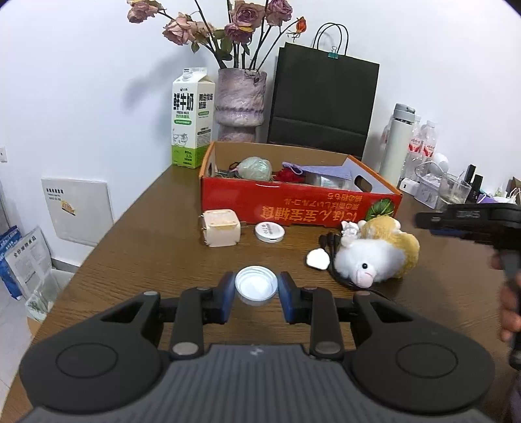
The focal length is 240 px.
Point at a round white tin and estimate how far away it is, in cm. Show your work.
Location: (269, 232)
Endpoints: (254, 232), (285, 232)
Size in pixels = 285 - 254 = 31 px
Actual size ~ 4.2 cm
Distance from the camera = focal length * actual size / size in pixels = 240 * 4.2 / 31 = 32.5 cm
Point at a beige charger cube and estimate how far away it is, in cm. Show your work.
Location: (219, 228)
Endpoints: (202, 230), (240, 226)
Size in pixels = sqrt((240 - 202)**2 + (230 - 226)**2) = 38 px
Actual size ~ 4.7 cm
Distance from the camera = focal length * actual size / size in pixels = 240 * 4.7 / 38 = 29.7 cm
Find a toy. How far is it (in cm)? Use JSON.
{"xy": [377, 252], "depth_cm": 25.7}
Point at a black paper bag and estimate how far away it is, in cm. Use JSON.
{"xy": [322, 98], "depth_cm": 52.6}
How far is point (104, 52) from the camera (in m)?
0.536
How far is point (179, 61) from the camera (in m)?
0.575
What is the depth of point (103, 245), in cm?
27.0
